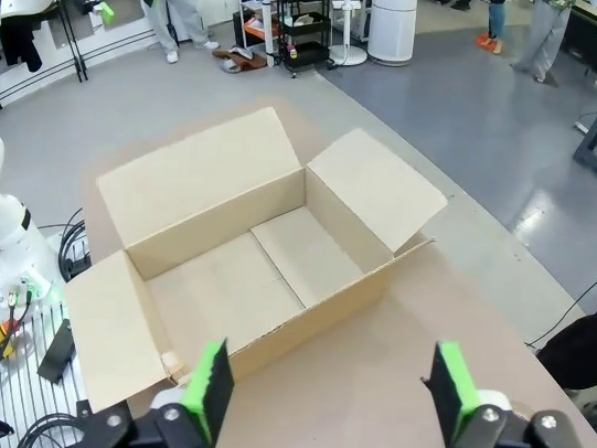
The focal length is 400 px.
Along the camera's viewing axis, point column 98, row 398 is 17in out.
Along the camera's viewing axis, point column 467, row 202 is 79in out.
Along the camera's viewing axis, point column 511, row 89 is 114in out.
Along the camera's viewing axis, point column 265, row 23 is 111in out.
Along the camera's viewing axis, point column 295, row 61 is 114in out.
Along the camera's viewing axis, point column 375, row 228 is 23in out.
